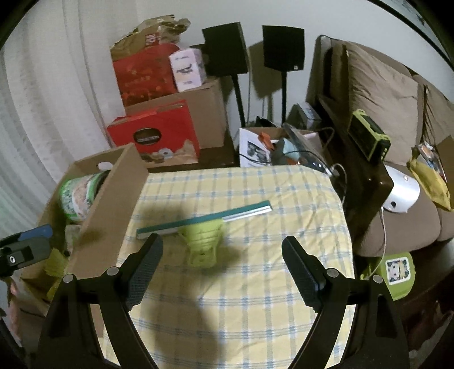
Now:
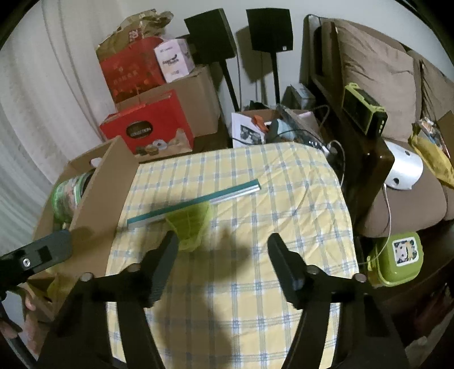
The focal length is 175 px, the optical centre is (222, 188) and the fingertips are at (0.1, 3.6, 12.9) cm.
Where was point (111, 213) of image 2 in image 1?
[120, 221]
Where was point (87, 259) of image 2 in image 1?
[92, 264]
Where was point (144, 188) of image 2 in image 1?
[155, 199]
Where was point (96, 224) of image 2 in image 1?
[105, 229]
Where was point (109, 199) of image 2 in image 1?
[120, 207]
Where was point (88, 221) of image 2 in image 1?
[98, 226]
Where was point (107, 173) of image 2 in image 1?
[119, 180]
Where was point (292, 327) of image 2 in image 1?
[297, 336]
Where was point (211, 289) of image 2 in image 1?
[223, 302]
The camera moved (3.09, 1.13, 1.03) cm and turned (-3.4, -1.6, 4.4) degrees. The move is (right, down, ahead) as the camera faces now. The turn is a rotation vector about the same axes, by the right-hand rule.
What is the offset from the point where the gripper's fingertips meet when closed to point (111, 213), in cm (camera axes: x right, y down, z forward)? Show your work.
Same point in image 1: (120, 221)
Lens distortion: too large to triangulate
Depth by eye ≈ 26.9 cm
Right of the camera ≈ -20.1 cm
Down from the camera ≈ 4.6 cm
From the fingertips = (right, down, depth) − fingertips = (-20.1, 4.6, 26.9) − (0.1, 3.6, 12.9) = (-20.2, 1.0, 14.0) cm
Would the fingertips close on that exact spot? no
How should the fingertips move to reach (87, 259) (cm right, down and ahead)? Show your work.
Same point in image 1: (92, 264)
Lens distortion: too large to triangulate
Depth by eye ≈ 18.8 cm
Right of the camera ≈ -20.5 cm
Down from the camera ≈ 10.8 cm
From the fingertips = (right, down, depth) − fingertips = (-20.5, 10.8, 18.8) − (0.1, 3.6, 12.9) = (-20.6, 7.2, 5.9) cm
Would the fingertips close on that exact spot? no
